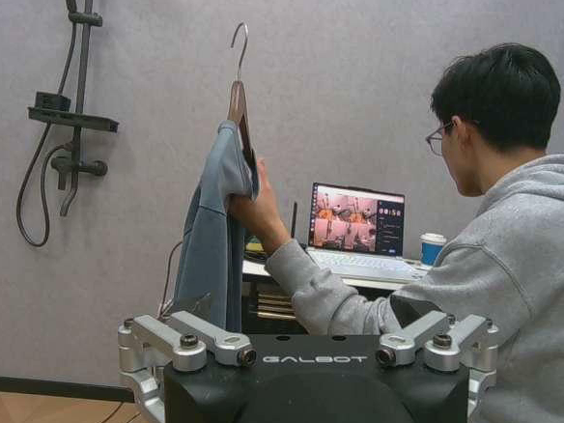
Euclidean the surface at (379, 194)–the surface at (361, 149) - 0.24 m.
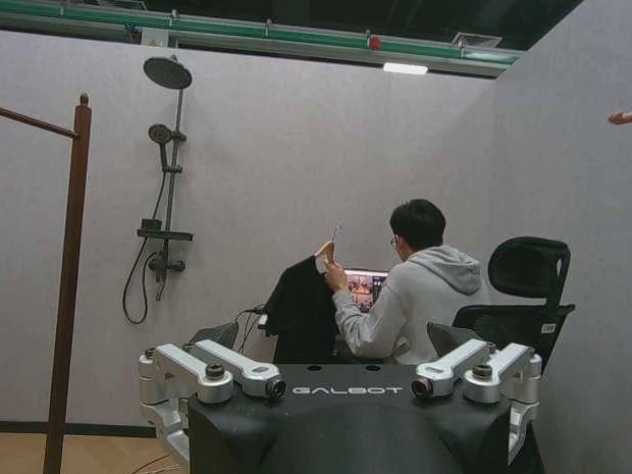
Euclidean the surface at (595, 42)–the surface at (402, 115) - 0.98 m.
